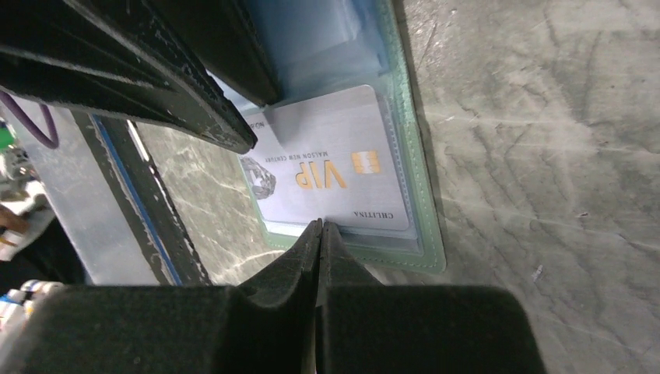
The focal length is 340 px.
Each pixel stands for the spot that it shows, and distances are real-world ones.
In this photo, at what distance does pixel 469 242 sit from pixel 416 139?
0.133 feet

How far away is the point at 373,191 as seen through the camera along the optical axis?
5.11 inches

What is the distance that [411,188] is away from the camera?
120 millimetres

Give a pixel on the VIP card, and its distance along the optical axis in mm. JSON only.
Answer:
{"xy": [335, 168], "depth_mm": 137}

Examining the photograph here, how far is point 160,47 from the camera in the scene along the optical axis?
0.296 ft

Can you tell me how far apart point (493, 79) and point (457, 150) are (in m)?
0.02

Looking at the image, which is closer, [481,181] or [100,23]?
[100,23]

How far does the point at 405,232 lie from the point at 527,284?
0.04 meters

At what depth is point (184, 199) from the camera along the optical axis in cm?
25.1

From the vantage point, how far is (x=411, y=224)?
0.13 metres

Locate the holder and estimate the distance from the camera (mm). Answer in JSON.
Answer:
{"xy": [430, 234], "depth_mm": 124}

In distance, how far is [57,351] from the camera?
29 millimetres

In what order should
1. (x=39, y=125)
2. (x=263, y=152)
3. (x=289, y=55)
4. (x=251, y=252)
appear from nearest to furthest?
(x=289, y=55) < (x=263, y=152) < (x=251, y=252) < (x=39, y=125)

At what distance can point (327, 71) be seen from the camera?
121 mm

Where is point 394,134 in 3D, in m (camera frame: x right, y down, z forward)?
(0.020, -0.017, 0.116)

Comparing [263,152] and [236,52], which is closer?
[236,52]

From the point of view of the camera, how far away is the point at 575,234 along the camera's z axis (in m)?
0.10

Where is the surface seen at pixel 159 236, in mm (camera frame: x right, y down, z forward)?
(-165, 48, 314)

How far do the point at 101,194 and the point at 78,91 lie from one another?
32.2cm
